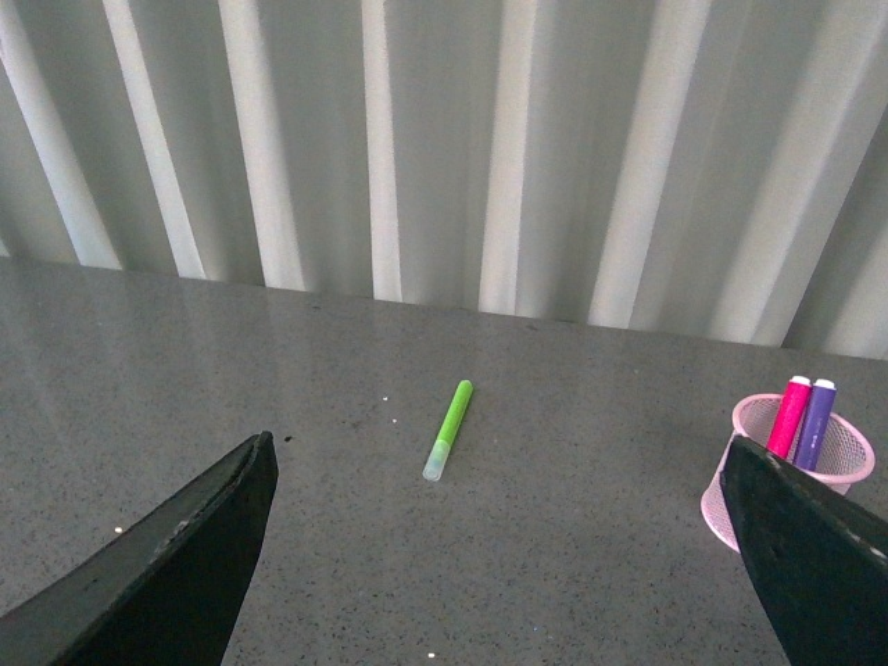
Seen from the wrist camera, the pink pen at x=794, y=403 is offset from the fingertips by 9.0 inches right.
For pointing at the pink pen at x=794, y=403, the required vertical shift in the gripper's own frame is down.
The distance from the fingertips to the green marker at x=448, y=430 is 16.2 inches.
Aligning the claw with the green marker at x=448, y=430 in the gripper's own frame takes 0.2 inches left and 10.1 inches down.
